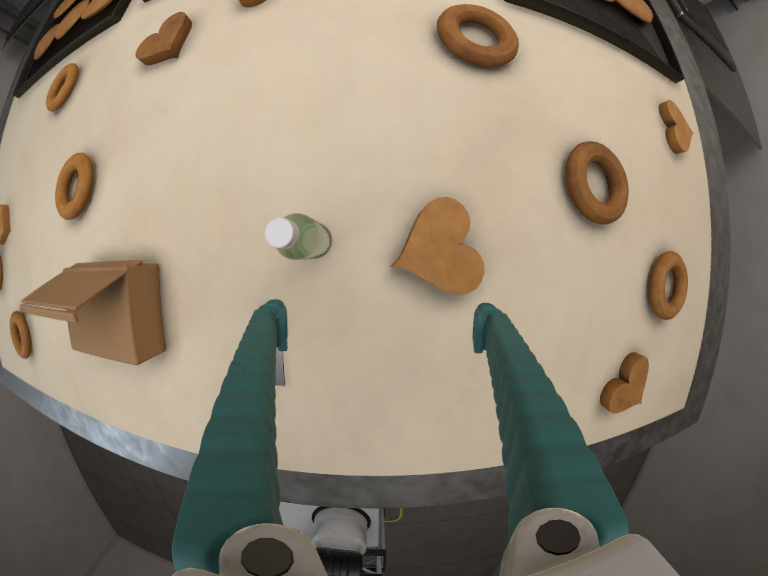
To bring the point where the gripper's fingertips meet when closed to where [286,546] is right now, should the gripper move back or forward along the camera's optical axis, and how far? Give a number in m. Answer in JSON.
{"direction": "back", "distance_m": 0.265}

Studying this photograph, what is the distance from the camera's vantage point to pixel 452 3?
0.374 metres

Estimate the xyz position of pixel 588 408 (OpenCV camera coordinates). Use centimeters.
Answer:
(42.5, 25.1, 47.6)

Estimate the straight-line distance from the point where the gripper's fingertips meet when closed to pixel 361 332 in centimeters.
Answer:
14.4

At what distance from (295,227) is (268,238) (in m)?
0.028

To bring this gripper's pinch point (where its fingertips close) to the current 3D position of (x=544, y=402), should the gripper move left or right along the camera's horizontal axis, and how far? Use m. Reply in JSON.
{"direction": "right", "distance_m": 0.065}

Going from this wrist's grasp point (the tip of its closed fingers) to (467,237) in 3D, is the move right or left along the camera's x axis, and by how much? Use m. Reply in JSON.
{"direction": "right", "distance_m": 0.129}

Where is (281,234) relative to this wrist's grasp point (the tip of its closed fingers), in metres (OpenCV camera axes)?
(-0.089, -0.085, -0.050)

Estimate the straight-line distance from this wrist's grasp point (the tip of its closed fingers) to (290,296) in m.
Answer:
0.189

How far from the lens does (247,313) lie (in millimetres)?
429

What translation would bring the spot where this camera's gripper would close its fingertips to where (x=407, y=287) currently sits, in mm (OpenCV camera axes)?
(38, -38, 133)

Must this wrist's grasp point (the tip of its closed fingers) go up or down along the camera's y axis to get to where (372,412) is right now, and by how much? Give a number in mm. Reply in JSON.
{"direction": "down", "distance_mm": 167}

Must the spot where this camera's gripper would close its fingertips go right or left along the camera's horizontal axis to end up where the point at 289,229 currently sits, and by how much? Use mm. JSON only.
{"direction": "left", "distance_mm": 81}

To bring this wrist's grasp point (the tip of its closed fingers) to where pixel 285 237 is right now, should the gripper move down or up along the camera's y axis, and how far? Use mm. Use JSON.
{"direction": "up", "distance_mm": 82}

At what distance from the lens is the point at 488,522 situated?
150.9 centimetres

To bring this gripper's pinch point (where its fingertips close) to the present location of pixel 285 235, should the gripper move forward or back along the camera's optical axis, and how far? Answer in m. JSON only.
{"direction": "back", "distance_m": 0.050}

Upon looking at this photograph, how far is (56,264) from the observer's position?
15.62 inches

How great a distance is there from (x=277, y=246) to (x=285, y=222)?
23 millimetres

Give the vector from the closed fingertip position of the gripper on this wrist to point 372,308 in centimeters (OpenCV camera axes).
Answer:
(-1.4, -0.7, 13.4)

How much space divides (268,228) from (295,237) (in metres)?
0.027
